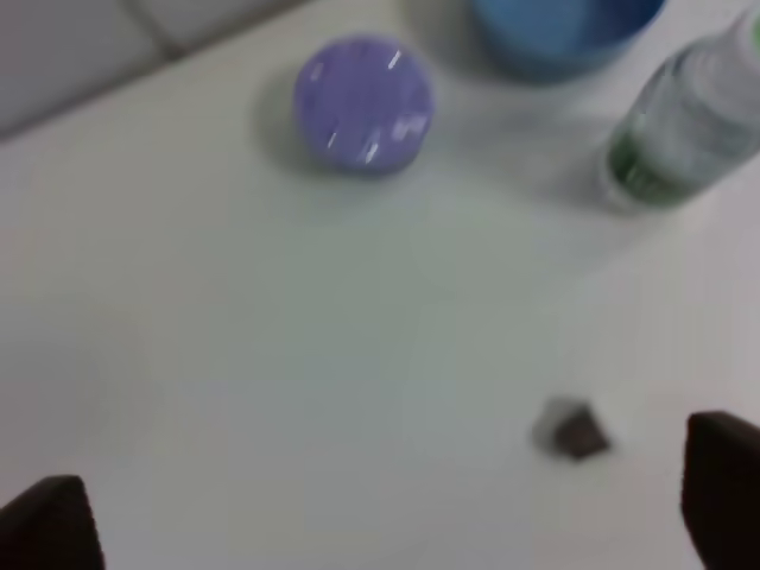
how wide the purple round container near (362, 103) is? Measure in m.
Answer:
0.073
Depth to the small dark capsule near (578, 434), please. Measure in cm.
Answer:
37.7
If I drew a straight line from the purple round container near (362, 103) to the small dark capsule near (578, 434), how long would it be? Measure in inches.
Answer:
8.1
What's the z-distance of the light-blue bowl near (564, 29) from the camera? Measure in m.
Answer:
0.429
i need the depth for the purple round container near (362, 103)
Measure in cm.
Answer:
37.4
